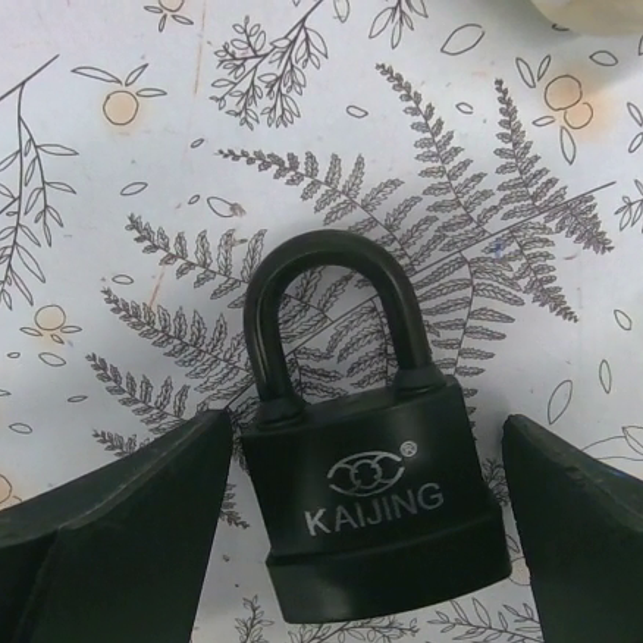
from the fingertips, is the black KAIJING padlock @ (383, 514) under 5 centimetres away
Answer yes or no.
yes
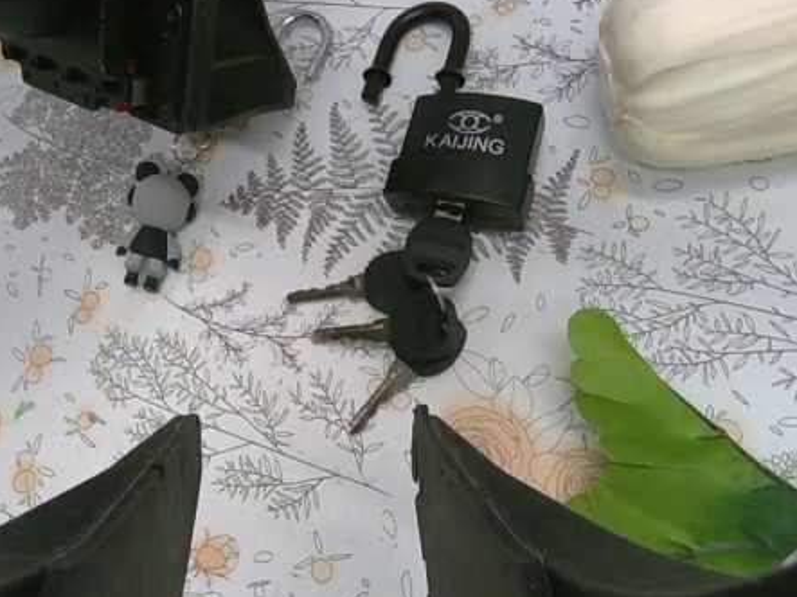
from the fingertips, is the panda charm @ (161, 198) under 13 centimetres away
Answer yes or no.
no
